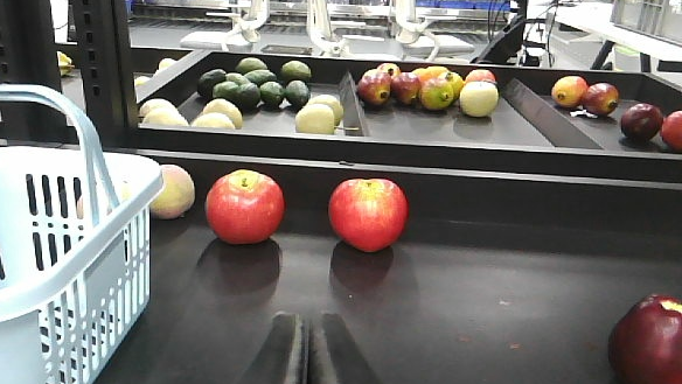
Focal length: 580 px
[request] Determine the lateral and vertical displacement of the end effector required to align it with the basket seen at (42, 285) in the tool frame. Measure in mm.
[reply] Left 158 mm, down 99 mm
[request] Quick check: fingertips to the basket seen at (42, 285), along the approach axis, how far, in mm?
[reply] 218 mm
